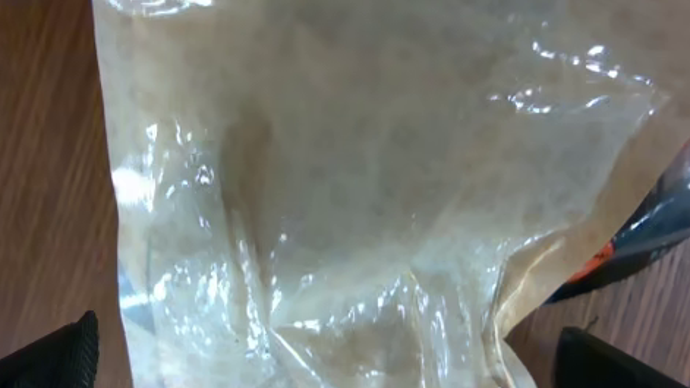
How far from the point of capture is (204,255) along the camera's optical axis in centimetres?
18.1

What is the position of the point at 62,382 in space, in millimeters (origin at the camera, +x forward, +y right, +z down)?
(83, -50, 34)

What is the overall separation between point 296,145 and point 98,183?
3.30 inches

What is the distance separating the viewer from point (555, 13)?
0.18m

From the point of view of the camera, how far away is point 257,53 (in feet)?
0.61

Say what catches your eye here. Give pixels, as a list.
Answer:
- clear bag (343, 176)

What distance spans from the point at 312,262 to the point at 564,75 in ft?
0.39

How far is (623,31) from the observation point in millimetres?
180

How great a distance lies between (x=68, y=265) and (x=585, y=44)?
0.22 metres

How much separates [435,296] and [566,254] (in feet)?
0.16

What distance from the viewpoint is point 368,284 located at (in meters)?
0.18

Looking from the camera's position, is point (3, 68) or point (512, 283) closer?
point (512, 283)

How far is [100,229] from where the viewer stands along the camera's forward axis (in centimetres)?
19.0

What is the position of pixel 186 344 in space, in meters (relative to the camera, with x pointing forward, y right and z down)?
(0.180, -0.060, 0.057)

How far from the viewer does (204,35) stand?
185mm

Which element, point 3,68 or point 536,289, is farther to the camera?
point 3,68

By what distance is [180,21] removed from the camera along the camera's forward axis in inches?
7.32
